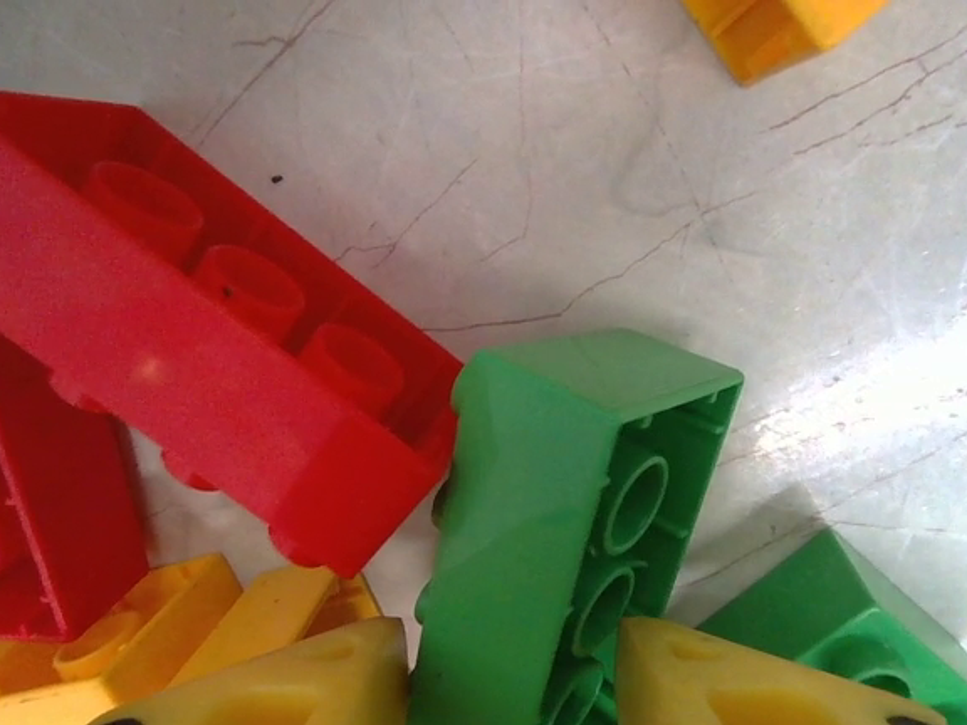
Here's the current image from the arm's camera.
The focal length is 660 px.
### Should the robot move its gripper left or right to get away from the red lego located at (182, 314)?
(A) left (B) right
B

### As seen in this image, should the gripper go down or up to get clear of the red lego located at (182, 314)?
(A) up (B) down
B

